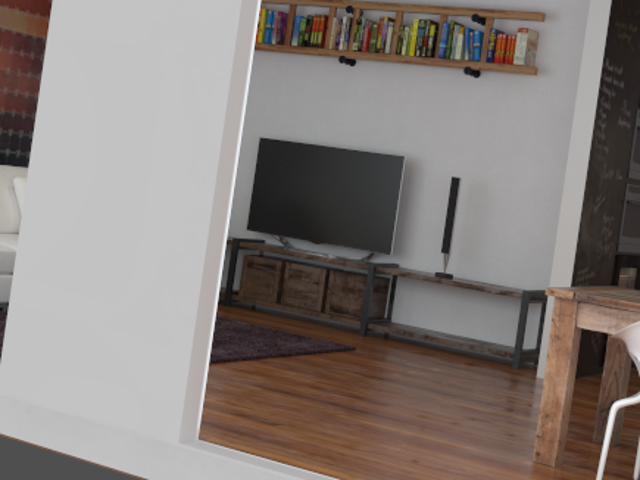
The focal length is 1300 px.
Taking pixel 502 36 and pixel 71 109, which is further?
pixel 502 36

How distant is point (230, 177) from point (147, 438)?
91 centimetres

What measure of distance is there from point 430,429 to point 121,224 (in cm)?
221

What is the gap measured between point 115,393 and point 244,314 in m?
5.04

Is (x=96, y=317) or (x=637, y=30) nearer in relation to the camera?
(x=96, y=317)

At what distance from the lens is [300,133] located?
9786 mm

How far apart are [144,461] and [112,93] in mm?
1220

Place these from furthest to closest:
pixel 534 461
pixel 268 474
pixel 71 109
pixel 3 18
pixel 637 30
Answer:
pixel 3 18 > pixel 637 30 > pixel 534 461 > pixel 71 109 > pixel 268 474

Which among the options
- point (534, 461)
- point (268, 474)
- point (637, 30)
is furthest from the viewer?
point (637, 30)

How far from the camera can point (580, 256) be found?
26.9 ft

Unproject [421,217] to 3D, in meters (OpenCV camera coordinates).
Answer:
(0.72, -0.16, 9.27)

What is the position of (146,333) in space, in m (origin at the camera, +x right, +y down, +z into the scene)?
(-0.56, 0.30, 4.23)

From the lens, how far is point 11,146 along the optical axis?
9357 millimetres

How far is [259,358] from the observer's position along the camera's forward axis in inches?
287

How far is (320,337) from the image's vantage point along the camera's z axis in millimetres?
8617

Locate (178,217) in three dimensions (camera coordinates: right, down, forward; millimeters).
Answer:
(-452, -74, 4174)

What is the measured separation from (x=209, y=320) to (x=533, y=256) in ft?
16.3

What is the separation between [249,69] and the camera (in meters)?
4.17

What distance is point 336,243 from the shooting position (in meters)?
9.39

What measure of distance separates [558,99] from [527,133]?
0.31 meters

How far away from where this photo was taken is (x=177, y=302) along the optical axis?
13.7 ft

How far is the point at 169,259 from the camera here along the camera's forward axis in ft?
13.7

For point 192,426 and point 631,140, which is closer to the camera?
point 192,426
